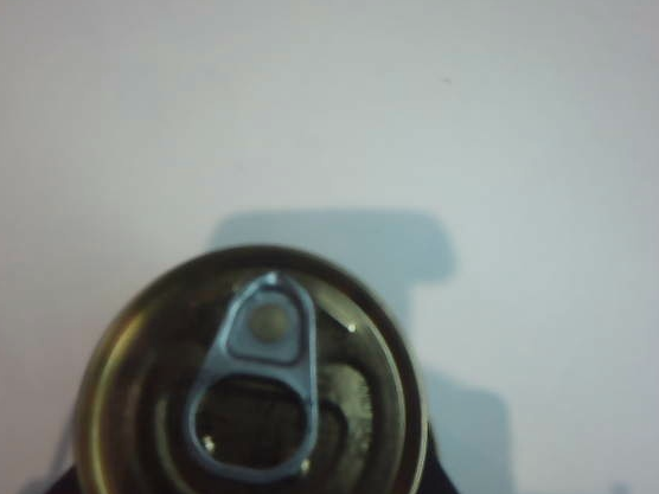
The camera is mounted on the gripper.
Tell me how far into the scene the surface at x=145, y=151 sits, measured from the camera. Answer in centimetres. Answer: 20.6 cm.
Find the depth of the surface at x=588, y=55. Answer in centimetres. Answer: 20.6 cm.
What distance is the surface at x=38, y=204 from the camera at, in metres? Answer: 0.202 m.
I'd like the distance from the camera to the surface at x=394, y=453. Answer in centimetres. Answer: 8.3 cm.
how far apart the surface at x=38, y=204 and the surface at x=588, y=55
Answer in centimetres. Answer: 21.6 cm.
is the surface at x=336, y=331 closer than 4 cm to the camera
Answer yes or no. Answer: No.
